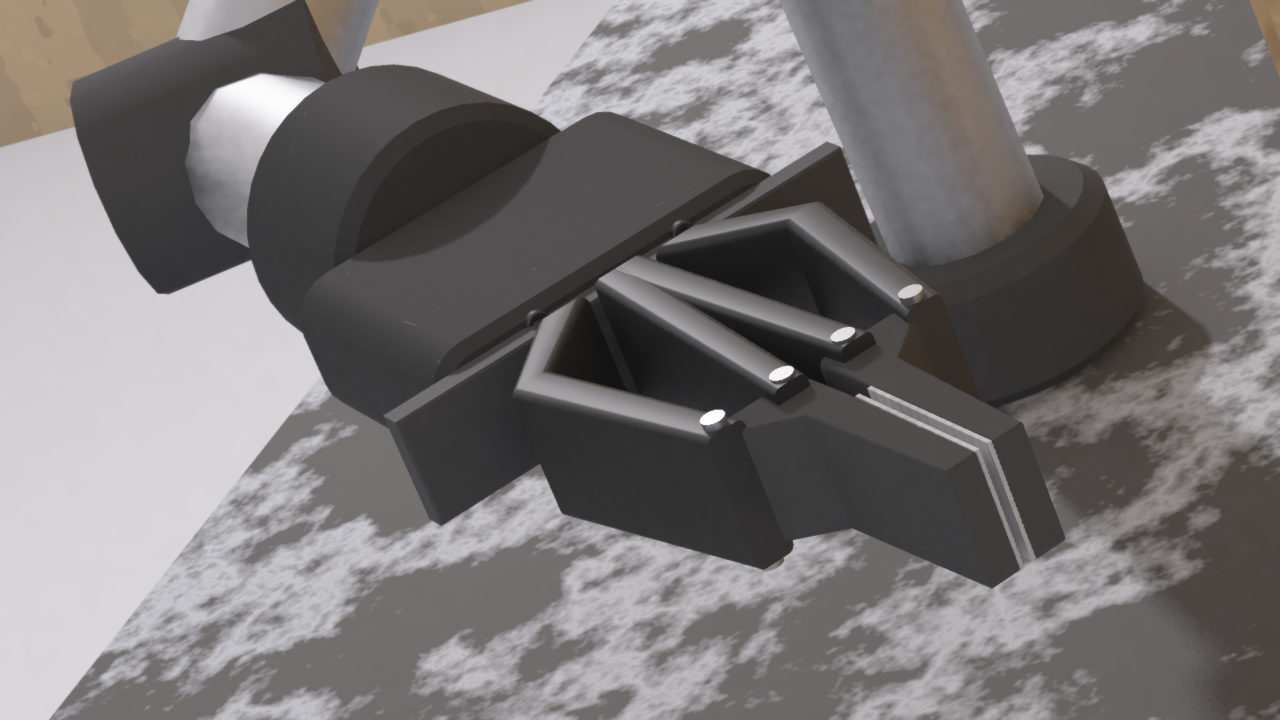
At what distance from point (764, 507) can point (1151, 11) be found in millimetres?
487

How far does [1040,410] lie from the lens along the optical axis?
1066mm

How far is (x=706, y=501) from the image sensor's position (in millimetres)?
787

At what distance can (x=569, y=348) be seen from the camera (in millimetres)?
831

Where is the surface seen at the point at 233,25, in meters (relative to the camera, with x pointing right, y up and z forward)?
(-0.089, 0.073, 0.991)

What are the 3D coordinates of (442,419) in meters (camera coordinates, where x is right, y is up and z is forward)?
(-0.036, -0.011, 0.834)

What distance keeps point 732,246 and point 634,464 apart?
0.205 ft

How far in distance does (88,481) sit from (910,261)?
2.217 metres

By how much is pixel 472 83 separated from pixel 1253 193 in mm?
2525

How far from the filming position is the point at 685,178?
86.7 centimetres

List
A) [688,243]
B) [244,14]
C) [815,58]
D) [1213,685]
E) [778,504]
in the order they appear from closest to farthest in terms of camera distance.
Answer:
1. [778,504]
2. [688,243]
3. [1213,685]
4. [244,14]
5. [815,58]

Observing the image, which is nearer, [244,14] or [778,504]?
[778,504]

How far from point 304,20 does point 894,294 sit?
23.0cm

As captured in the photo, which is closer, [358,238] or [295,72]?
[358,238]

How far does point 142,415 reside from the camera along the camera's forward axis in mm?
3307

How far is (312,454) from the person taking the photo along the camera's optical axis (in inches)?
47.72

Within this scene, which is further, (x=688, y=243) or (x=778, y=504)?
(x=688, y=243)

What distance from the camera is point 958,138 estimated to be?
1.058m

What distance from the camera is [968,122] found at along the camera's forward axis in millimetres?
1058

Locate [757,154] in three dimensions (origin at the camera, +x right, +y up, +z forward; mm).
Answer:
(33, 57, 1266)

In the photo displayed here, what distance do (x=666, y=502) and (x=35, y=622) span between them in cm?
231.6

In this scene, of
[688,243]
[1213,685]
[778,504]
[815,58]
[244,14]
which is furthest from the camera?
[815,58]

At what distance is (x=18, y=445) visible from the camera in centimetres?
335.3
